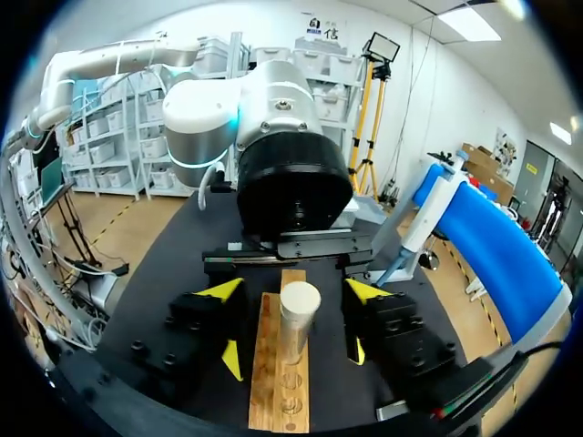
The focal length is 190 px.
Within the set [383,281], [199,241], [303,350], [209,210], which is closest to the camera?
[303,350]

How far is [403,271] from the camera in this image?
378mm

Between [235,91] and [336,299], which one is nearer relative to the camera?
[235,91]

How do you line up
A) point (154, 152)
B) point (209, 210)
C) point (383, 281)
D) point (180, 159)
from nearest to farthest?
1. point (180, 159)
2. point (383, 281)
3. point (209, 210)
4. point (154, 152)

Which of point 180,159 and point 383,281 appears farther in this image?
point 383,281

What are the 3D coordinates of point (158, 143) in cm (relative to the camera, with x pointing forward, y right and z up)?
(159.6, -149.3, 75.4)

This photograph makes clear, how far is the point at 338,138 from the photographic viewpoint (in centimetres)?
213.8

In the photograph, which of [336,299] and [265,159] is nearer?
[265,159]

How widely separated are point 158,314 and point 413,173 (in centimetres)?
298.6

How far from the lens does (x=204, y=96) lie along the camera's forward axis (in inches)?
7.09

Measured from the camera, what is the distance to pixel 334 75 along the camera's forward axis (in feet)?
4.477

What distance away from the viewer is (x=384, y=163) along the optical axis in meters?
2.296

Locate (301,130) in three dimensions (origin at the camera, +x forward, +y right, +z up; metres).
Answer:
(0.166, 0.006, 0.076)

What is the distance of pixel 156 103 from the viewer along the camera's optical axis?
1386 mm

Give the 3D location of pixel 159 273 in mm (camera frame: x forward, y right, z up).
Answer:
(321, -290, -130)

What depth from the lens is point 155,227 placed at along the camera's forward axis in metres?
1.547

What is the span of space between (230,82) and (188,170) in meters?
0.139

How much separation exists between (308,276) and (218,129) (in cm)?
31.4

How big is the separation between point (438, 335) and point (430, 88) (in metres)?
2.877

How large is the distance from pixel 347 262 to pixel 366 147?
235.3 centimetres

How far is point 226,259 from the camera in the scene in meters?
0.135

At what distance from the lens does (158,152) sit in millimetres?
1640

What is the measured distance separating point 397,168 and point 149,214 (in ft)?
10.387
